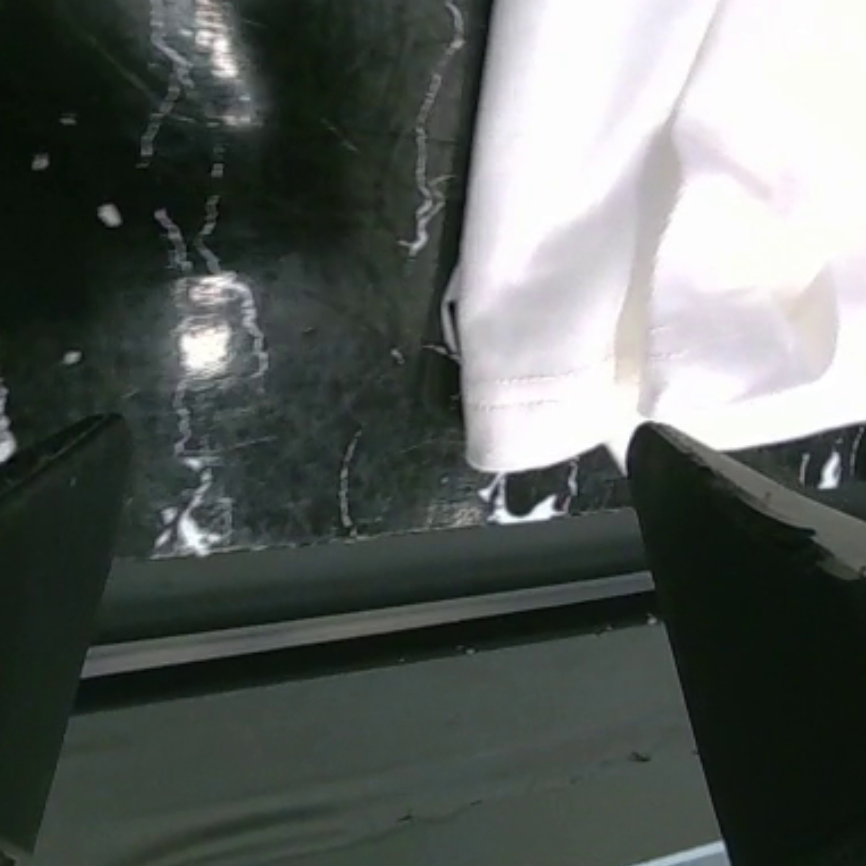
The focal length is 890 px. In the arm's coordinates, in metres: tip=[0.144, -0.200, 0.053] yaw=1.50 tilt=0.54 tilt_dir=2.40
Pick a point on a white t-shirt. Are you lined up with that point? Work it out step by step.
White t-shirt: at (792, 182)
Going straight down, the gripper lands at: (304, 334)
Offset right in the image ~ 0.112 m
Offset up in the image ~ 0.027 m
Image right, in the arm's axes = (cos(yaw), sin(yaw)) = (cos(1.50), sin(1.50)) = (0.071, 0.997)
Image up, in the arm's axes = (-sin(yaw), cos(yaw)) = (-0.997, 0.071)
Move = offset right * image right + offset up * image up = 0.112 * (0.071, 0.997) + 0.027 * (-0.997, 0.071) = (-0.019, 0.114) m
Goal = tip + move = (0.144, -0.200) + (-0.019, 0.114) = (0.125, -0.086) m
Distance to move = sqrt((-0.019)**2 + 0.114**2) = 0.116 m
Lined up (within 0.02 m)? 0.116 >= 0.02, so no
